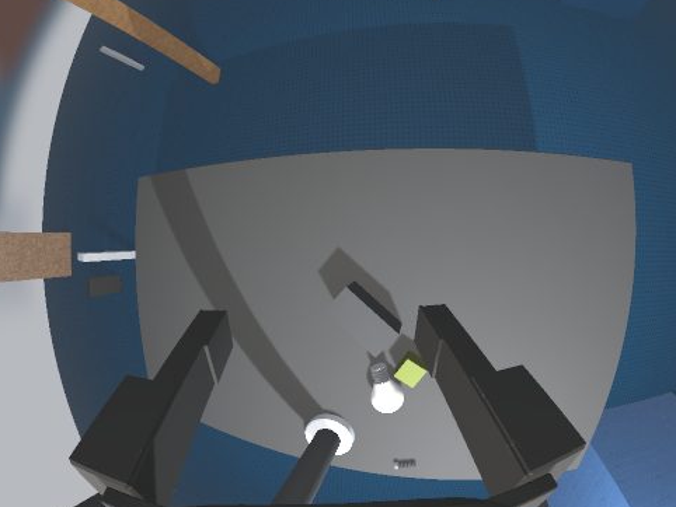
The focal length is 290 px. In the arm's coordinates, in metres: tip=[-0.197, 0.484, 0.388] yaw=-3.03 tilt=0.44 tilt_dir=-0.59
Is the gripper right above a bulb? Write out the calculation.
Bulb: at (384, 390)
Spot straight below the gripper: (391, 266)
Gap right in the image ≈ 0.000 m
Gap up in the image ≈ -0.183 m
Image right, in the arm's axes = (cos(yaw), sin(yaw)) = (cos(-3.03), sin(-3.03)) = (-0.994, -0.111)
Image up, in the arm's axes = (-sin(yaw), cos(yaw)) = (0.111, -0.994)
Move = gap right × image right + gap up × image up = 0.000 × (-0.994, -0.111) + (-0.183) × (0.111, -0.994) = (-0.020, 0.182) m
New position = tip + move = (-0.197, 0.484) + (-0.020, 0.182) = (-0.217, 0.666) m
Length of the move = √((-0.020)² + 0.182²) = 0.183 m
Lined up (within 0.02 m)? 0.183 ≥ 0.02, so no
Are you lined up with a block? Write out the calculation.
Block: at (363, 318)
Spot straight below the gripper: (391, 266)
Gap right in the image ≈ -0.032 m
Gap up in the image ≈ -0.067 m
Image right, in the arm's axes = (cos(yaw), sin(yaw)) = (cos(-3.03), sin(-3.03)) = (-0.994, -0.111)
Image up, in the arm's axes = (-sin(yaw), cos(yaw)) = (0.111, -0.994)
Move = gap right × image right + gap up × image up = -0.032 × (-0.994, -0.111) + (-0.067) × (0.111, -0.994) = (0.024, 0.070) m
New position = tip + move = (-0.197, 0.484) + (0.024, 0.070) = (-0.173, 0.554) m
Length of the move = √(0.024² + 0.070²) = 0.074 m
Lined up (within 0.02 m)? 0.074 ≥ 0.02, so no
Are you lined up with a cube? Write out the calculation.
Cube: at (410, 369)
Spot straight below the gripper: (391, 266)
Gap right in the image ≈ 0.035 m
Gap up in the image ≈ -0.149 m
Image right, in the arm's axes = (cos(yaw), sin(yaw)) = (cos(-3.03), sin(-3.03)) = (-0.994, -0.111)
Image up, in the arm's axes = (-sin(yaw), cos(yaw)) = (0.111, -0.994)
Move = gap right × image right + gap up × image up = 0.035 × (-0.994, -0.111) + (-0.149) × (0.111, -0.994) = (-0.051, 0.144) m
New position = tip + move = (-0.197, 0.484) + (-0.051, 0.144) = (-0.248, 0.628) m
Length of the move = √((-0.051)² + 0.144²) = 0.153 m
Lined up (within 0.02 m)? 0.153 ≥ 0.02, so no
